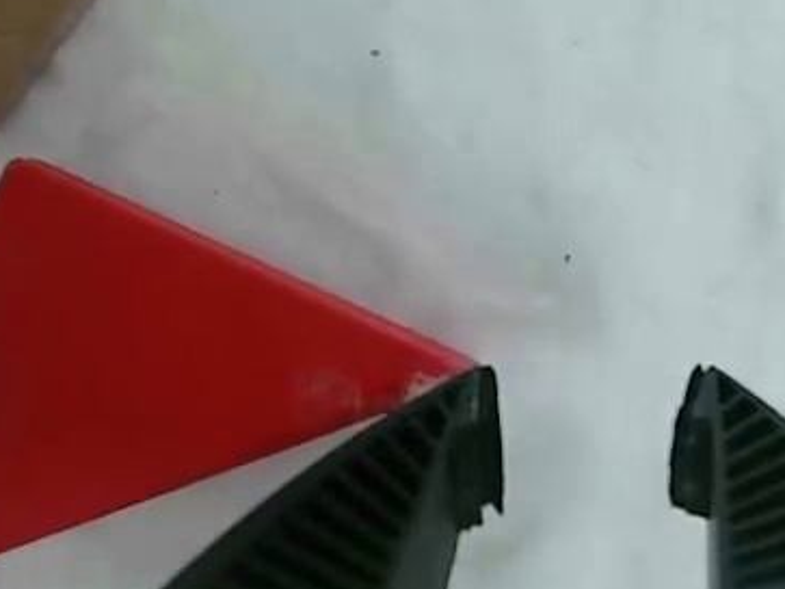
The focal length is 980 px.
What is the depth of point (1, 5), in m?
0.140
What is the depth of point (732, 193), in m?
0.151
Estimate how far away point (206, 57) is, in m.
0.144
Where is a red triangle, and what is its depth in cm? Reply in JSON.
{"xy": [115, 356], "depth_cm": 14.0}
